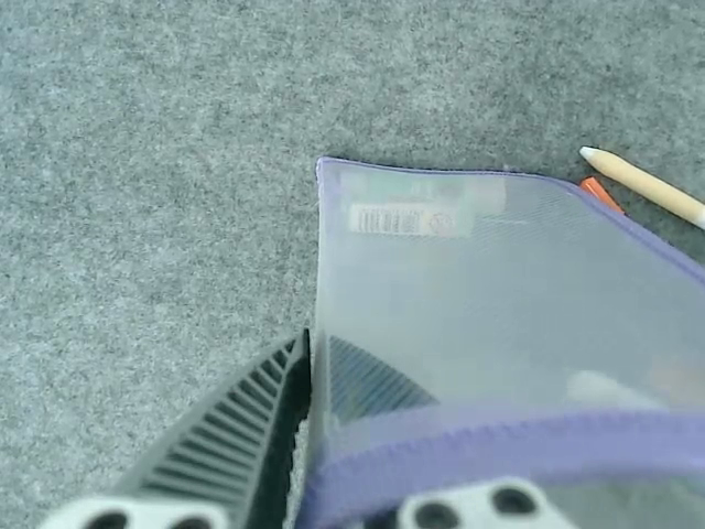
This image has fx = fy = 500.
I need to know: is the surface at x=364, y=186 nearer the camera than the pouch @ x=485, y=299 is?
No.
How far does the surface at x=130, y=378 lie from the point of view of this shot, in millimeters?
268 mm.
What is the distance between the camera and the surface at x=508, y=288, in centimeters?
20.5 cm.
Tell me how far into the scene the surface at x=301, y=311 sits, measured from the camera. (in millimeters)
268 mm.
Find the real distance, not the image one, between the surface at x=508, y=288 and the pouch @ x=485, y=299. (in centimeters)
1.3 cm.
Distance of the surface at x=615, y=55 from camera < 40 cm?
Yes.
